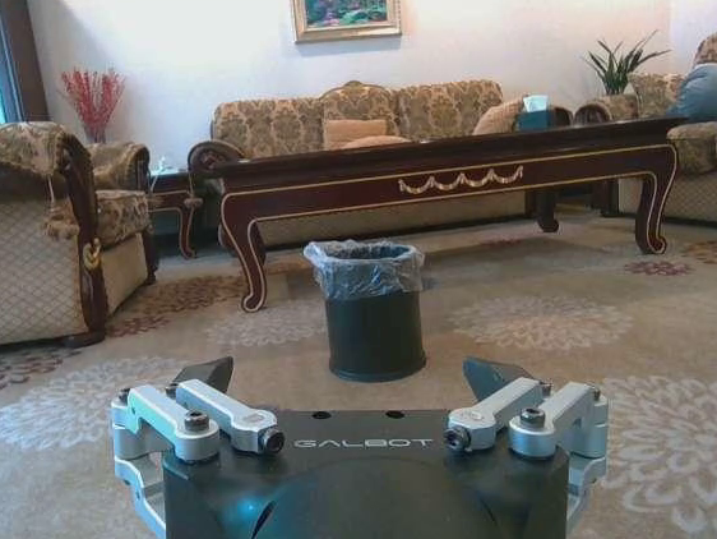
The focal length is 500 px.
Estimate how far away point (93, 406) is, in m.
1.11
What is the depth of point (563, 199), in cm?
336.3
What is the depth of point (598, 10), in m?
3.89
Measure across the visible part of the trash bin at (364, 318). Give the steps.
Actual size ≈ 33.7 cm
Opposite edges: (363, 242), (366, 380)
Size in the image = √((366 - 363)² + (380 - 242)²) = 138 px
